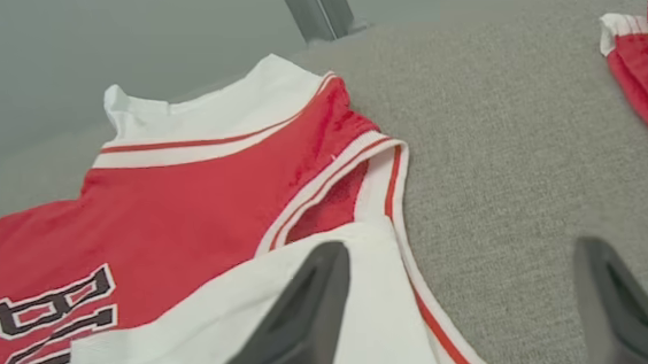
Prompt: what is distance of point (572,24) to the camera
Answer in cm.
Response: Around 30.8 centimetres.

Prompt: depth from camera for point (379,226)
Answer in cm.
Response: Around 23.2 centimetres.

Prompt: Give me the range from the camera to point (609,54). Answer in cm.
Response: Around 26.6 centimetres.

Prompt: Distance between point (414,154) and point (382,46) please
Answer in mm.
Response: Around 127 millimetres.

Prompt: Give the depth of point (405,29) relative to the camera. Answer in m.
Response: Around 0.382 metres.

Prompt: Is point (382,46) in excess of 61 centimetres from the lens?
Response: No.

